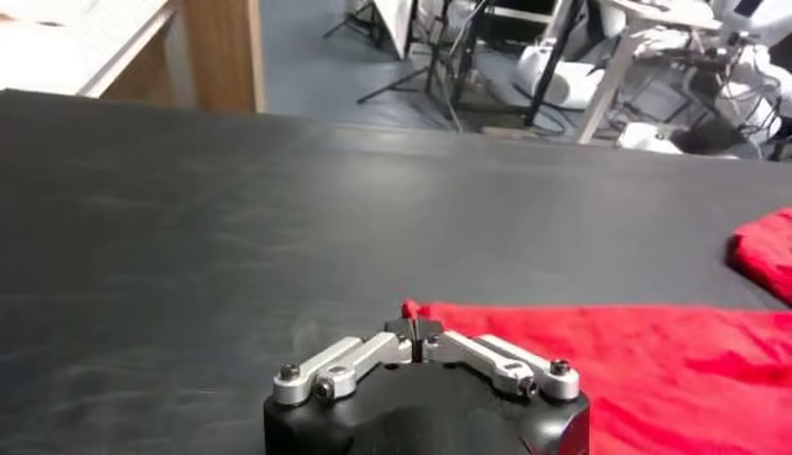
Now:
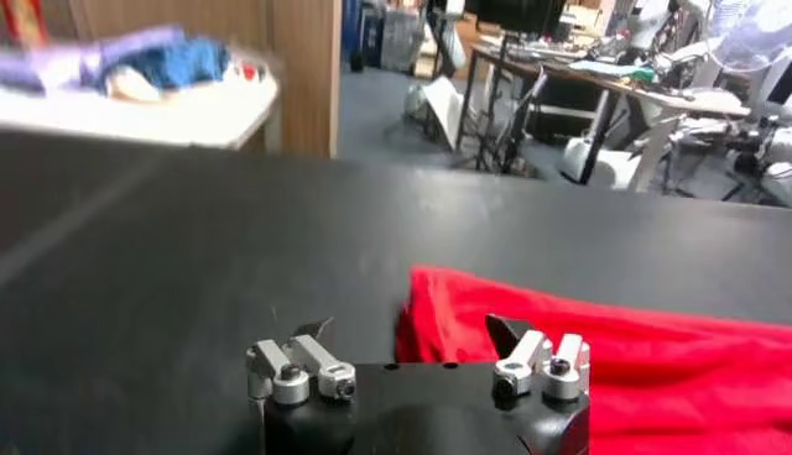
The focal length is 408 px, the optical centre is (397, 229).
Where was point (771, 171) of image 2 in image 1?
[728, 91]
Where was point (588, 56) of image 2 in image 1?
out of view
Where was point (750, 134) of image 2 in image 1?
[718, 52]
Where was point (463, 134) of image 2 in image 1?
[412, 40]
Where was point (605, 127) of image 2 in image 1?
[564, 38]
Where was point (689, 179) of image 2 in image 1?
[638, 92]
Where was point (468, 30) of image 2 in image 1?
out of view
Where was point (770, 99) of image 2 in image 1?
[737, 10]
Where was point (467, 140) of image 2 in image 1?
[416, 47]
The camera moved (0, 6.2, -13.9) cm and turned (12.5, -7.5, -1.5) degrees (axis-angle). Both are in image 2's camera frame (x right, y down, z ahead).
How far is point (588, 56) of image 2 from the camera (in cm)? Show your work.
In image 1: out of view, so can't triangulate
Estimated depth ≈ 277.8 cm
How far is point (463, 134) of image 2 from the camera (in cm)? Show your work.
In image 1: (412, 40)
Lens distortion: small
Corrected for the turn = (412, 40) rotated by (-12.5, 7.5, 1.5) degrees = (467, 139)
Shift in y = 139 - 134 = 5 px, too small to triangulate
Estimated depth ≈ 327.8 cm
